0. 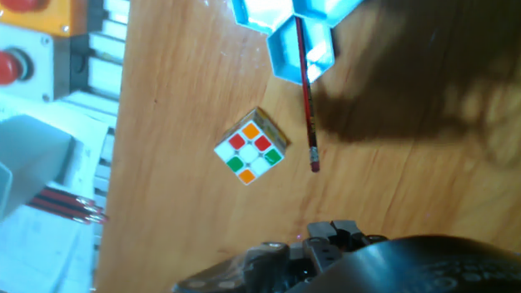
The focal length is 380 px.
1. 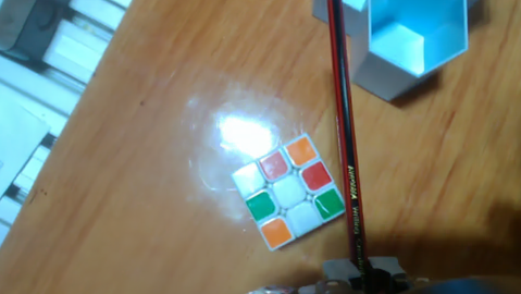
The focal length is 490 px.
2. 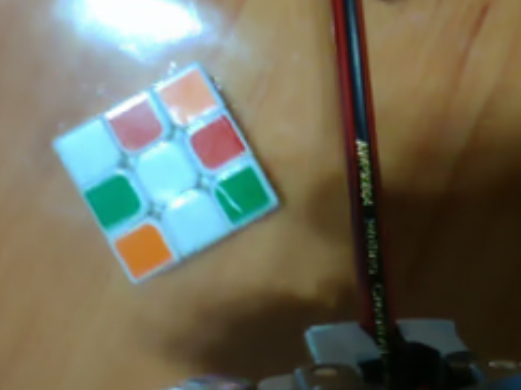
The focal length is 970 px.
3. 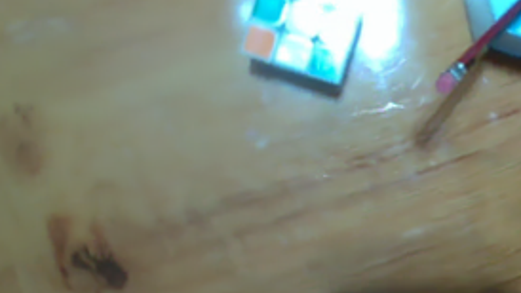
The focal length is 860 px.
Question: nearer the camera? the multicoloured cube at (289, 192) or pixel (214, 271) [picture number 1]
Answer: multicoloured cube at (289, 192)

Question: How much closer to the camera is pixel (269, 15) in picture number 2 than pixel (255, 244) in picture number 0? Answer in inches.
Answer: 5.7

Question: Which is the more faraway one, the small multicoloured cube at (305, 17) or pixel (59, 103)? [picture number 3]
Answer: pixel (59, 103)

